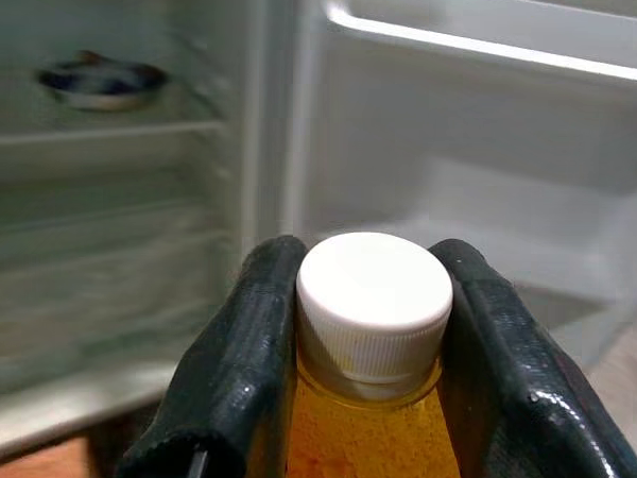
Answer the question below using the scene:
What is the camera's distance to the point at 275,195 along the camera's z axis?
1.705 feet

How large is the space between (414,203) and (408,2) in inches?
8.58

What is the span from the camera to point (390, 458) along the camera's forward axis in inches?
3.26

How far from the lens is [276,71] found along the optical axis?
0.425 meters

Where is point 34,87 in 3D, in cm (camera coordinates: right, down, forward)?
(-36.1, -19.2, 54.2)

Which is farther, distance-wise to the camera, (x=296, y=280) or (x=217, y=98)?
(x=217, y=98)

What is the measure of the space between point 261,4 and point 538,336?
0.432m

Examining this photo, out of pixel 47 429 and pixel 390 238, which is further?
pixel 47 429

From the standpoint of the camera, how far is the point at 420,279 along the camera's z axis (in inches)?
3.05

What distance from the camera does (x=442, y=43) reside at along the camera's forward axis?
1.201 feet

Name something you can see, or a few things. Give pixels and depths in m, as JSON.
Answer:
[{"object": "bottle", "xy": [371, 406], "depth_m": 0.078}]

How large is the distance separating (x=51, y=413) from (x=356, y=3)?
2.335 ft

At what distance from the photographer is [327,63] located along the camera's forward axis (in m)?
0.394

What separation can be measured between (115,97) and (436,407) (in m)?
0.578

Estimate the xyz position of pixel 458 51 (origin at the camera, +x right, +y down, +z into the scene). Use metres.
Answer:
(0.123, -0.166, 0.371)

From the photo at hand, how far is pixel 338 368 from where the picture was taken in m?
0.074

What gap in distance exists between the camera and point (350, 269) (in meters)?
0.079

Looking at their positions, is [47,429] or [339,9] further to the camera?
[47,429]
